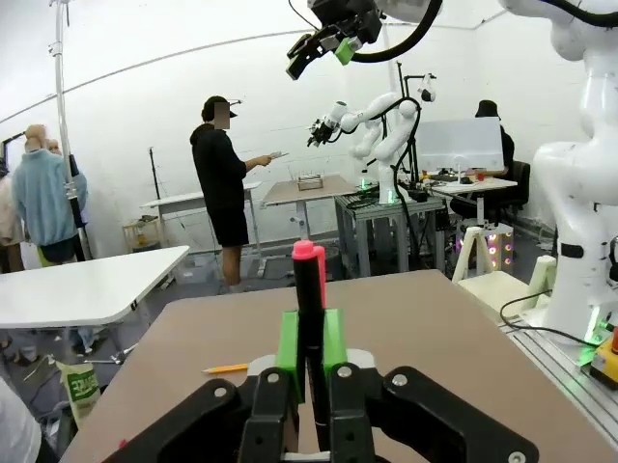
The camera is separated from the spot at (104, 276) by 39 inches.
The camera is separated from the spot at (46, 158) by 76 inches.
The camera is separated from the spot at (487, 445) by 3 inches.
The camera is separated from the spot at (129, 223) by 158 inches.
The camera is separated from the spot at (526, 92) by 118 inches.
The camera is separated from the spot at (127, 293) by 32 inches.
